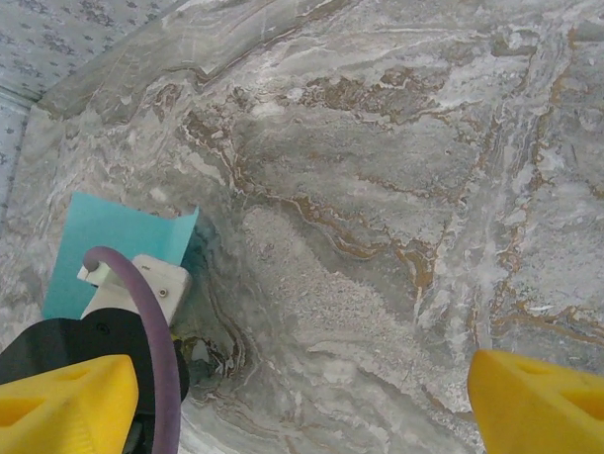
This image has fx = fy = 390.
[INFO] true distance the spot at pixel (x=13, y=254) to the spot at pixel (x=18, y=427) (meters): 0.68
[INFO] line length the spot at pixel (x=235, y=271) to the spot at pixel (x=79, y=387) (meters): 0.25
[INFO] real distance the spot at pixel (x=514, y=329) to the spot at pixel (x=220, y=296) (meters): 0.22
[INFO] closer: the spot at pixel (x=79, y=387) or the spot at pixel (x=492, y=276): spot at pixel (x=79, y=387)
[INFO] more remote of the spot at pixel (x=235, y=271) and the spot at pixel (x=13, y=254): spot at pixel (x=13, y=254)
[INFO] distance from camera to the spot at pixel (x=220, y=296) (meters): 0.33
